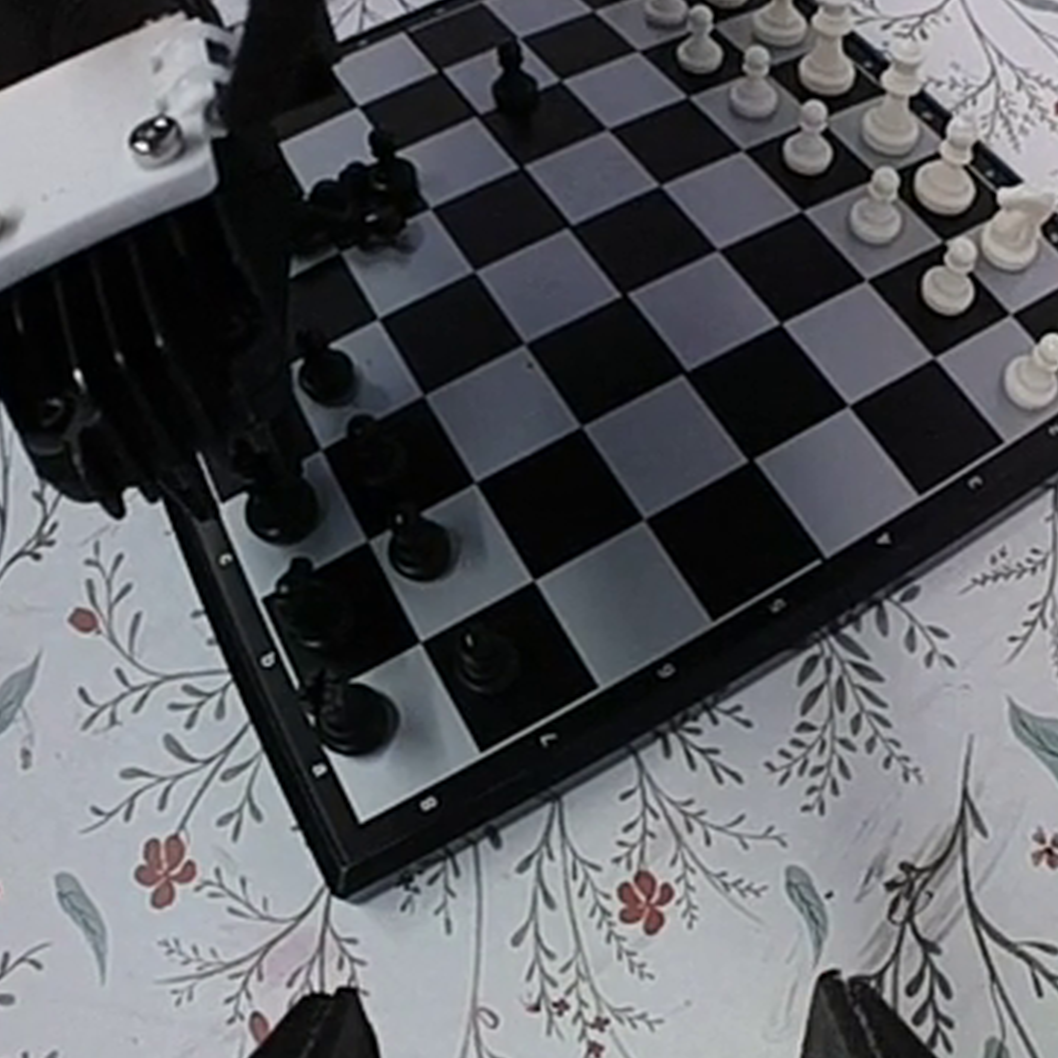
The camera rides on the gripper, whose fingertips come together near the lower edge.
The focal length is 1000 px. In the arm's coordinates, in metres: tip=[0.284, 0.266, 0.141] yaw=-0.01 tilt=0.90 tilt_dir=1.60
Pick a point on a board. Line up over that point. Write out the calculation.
Board: pixel (691, 422)
Going straight down, the gripper lands at: (610, 1004)
Offset right in the image ≈ 0.027 m
Offset up in the image ≈ 0.144 m
Image right, in the arm's axes = (cos(yaw), sin(yaw)) = (cos(-0.01), sin(-0.01)) = (1.000, -0.010)
Image up, in the arm's axes = (-sin(yaw), cos(yaw)) = (0.010, 1.000)
Move = offset right * image right + offset up * image up = 0.027 * (1.000, -0.010) + 0.144 * (0.010, 1.000) = (0.028, 0.144) m
Goal = tip + move = (0.284, 0.266) + (0.028, 0.144) = (0.312, 0.410) m
Length of the move = sqrt(0.028^2 + 0.144^2) = 0.147 m
Lined up to begin with (within 0.02 m)? 0.147 >= 0.02, so no
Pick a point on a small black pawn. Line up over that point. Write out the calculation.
Small black pawn: pixel (419, 539)
Going straight down, the gripper lands at: (610, 1004)
Offset right in the image ≈ -0.043 m
Offset up in the image ≈ 0.112 m
Image right, in the arm's axes = (cos(yaw), sin(yaw)) = (cos(-0.01), sin(-0.01)) = (1.000, -0.010)
Image up, in the arm's axes = (-sin(yaw), cos(yaw)) = (0.010, 1.000)
Move = offset right * image right + offset up * image up = -0.043 * (1.000, -0.010) + 0.112 * (0.010, 1.000) = (-0.042, 0.112) m
Goal = tip + move = (0.284, 0.266) + (-0.042, 0.112) = (0.242, 0.378) m
Length of the move = sqrt((-0.042)^2 + 0.112^2) = 0.120 m
Lined up to begin with (within 0.02 m)? 0.120 >= 0.02, so no
